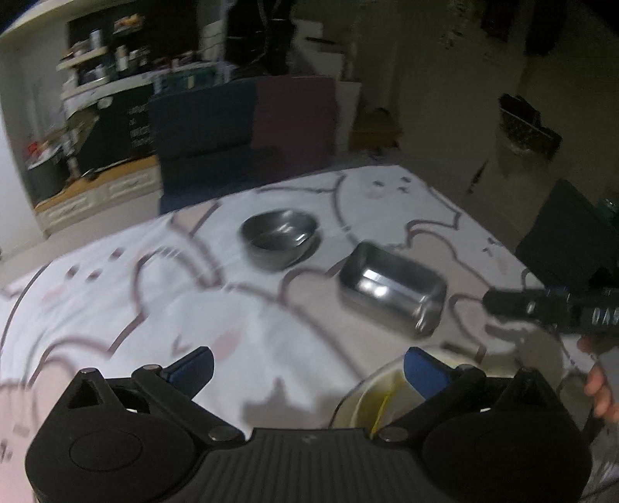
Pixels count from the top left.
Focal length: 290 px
What's the distance to the spot at pixel (250, 331) from the camera position? Tell me briefly. The spot at pixel (250, 331) sits about 0.332 meters away.
Which is further off, the spot at pixel (414, 57) or the spot at pixel (301, 254)? Tell me briefly. I think the spot at pixel (414, 57).
With the spot at pixel (469, 351) as zero, what's the depth of the spot at pixel (260, 161)? Tell me briefly. The spot at pixel (260, 161) is farther by 1.458 meters.
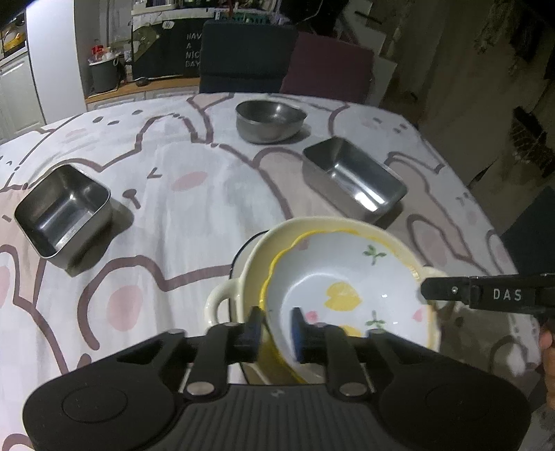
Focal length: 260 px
What's the distance to the spot at pixel (89, 223) from the camera position? Tell me briefly. The spot at pixel (89, 223) sits about 0.210 meters away.
Which is further off, the spot at pixel (210, 40) or the spot at pixel (126, 130)? Tell me briefly. I think the spot at pixel (210, 40).
With the spot at pixel (77, 238) as zero, what's the depth of the spot at pixel (213, 79)? Tell me briefly. The spot at pixel (213, 79) is farther by 0.721 meters.
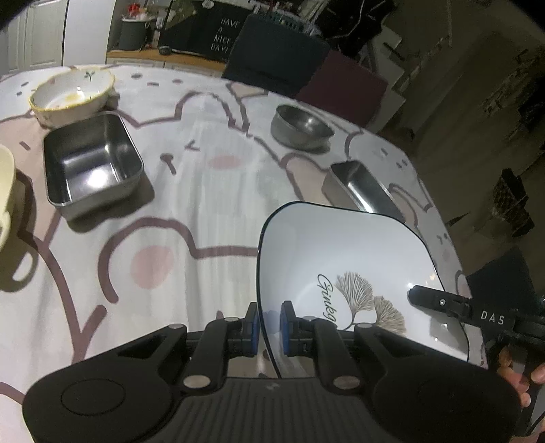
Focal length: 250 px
What's the distance to the spot at pixel (95, 310) from the camera position? Tell me briefly. The spot at pixel (95, 310) sits about 0.181 meters away.
Which is further off, the spot at pixel (220, 375) or the spot at pixel (284, 39)? Tell me briefly. I think the spot at pixel (284, 39).
With the spot at pixel (101, 241) as zero, what's the depth of the spot at pixel (97, 70)? Tell me briefly. The spot at pixel (97, 70) is farther by 0.064 meters.
